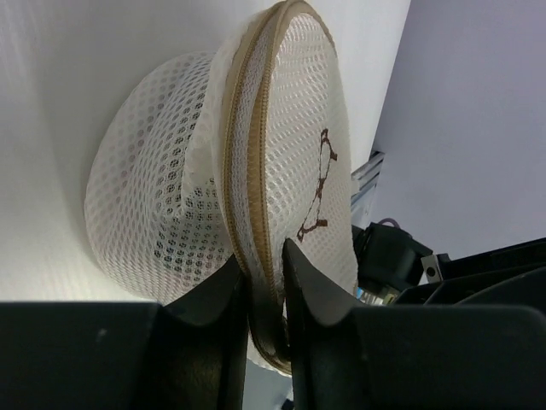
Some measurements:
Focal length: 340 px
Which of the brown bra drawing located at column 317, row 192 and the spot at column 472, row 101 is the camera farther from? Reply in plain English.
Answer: Probably the spot at column 472, row 101.
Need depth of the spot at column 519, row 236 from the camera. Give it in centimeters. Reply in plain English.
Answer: That's 61.8 cm.
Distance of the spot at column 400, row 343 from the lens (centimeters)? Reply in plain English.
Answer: 3.1 cm.
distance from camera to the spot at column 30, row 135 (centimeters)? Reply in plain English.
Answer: Around 13.9 cm.
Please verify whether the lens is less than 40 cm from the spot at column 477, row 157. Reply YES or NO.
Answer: NO
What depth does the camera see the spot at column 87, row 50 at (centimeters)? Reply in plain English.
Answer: I'd say 14.5 cm.
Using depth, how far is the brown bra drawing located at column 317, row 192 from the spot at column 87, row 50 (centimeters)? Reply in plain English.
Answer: Straight line: 12.1 cm.
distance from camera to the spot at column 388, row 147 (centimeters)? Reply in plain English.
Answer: It's about 69.7 cm away.
